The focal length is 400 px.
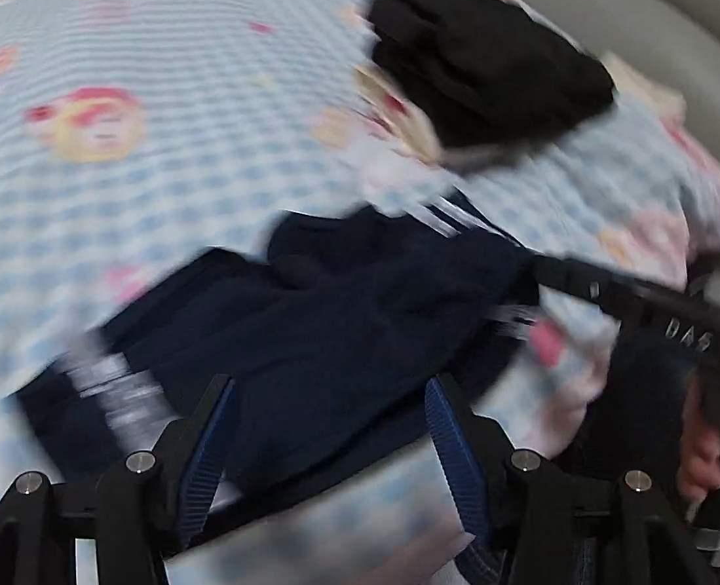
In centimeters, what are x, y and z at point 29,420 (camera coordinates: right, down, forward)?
(-15.9, 6.5, 14.1)

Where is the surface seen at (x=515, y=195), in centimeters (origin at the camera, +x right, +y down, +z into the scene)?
(14.4, -8.8, 34.7)

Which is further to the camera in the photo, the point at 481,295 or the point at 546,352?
the point at 546,352

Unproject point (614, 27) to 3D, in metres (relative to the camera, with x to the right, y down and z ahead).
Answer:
(0.511, -0.504, 0.545)

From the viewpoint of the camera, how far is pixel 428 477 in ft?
0.651

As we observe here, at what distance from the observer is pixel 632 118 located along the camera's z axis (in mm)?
376

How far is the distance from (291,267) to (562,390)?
19.8 cm

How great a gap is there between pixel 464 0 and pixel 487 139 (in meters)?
0.146

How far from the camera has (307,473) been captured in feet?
0.577

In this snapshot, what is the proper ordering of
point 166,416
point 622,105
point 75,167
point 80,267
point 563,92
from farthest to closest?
point 622,105
point 563,92
point 75,167
point 80,267
point 166,416

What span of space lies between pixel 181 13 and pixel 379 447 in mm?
590

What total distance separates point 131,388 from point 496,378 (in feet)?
0.673

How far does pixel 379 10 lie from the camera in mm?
343

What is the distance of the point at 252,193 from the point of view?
0.915 feet

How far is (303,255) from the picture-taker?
0.241 metres

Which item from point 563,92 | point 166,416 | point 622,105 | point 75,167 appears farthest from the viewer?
point 622,105

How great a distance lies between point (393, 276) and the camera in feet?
0.733

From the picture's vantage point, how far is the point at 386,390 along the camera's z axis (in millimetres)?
199

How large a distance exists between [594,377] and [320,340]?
20.7 centimetres

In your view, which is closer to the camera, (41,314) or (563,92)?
(41,314)

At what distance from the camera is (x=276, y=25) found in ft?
1.584

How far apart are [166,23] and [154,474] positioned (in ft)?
1.857

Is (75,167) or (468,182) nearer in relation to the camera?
(75,167)
